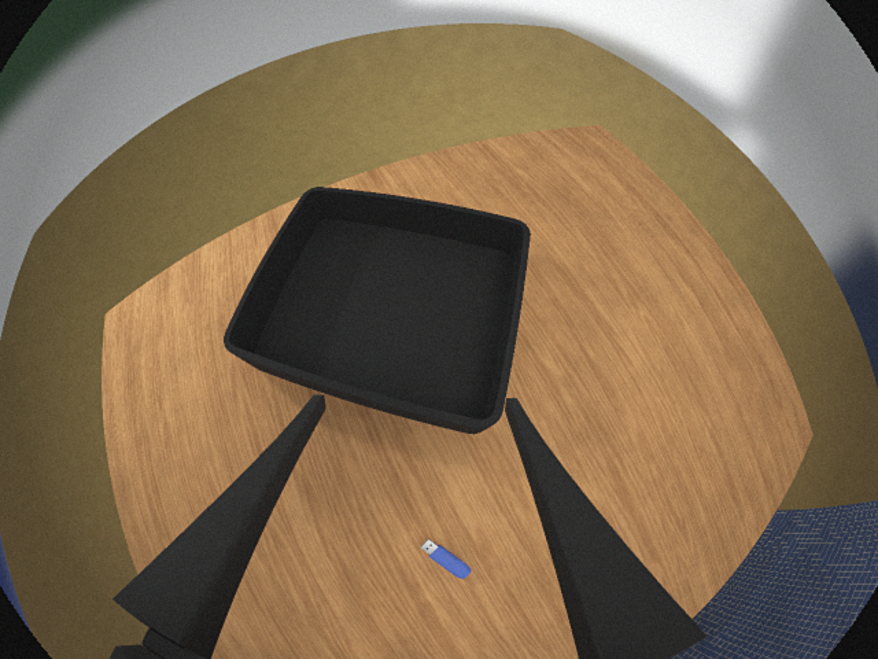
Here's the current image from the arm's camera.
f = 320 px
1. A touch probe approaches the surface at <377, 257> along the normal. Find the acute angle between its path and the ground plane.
90°
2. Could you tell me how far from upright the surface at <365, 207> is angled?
0°
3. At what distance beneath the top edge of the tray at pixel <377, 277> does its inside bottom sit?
0.054 m
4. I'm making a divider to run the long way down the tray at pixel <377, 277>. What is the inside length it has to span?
0.266 m
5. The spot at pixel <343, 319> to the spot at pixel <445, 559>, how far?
0.271 m
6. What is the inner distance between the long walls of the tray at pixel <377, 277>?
0.214 m
